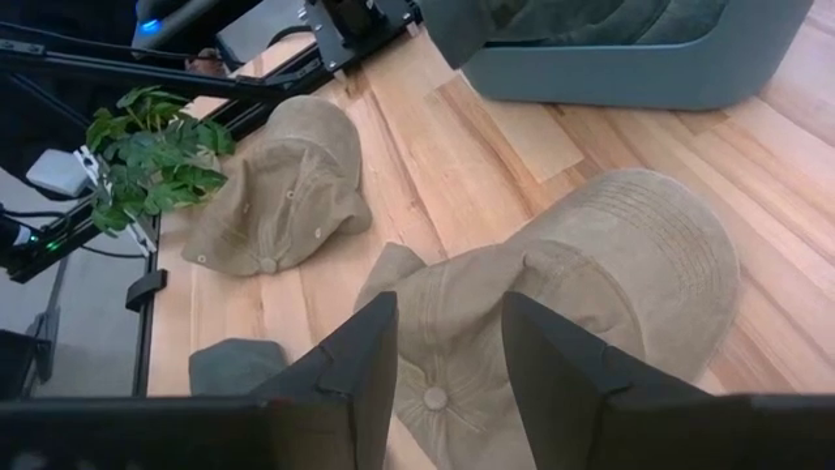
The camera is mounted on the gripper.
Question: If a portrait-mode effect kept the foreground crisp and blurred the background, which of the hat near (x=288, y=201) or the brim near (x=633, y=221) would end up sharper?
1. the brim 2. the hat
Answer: 1. the brim

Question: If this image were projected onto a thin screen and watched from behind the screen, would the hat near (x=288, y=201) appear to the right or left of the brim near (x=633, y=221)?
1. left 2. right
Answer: 2. right

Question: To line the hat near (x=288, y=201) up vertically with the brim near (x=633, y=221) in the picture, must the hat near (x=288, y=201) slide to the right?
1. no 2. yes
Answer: 2. yes

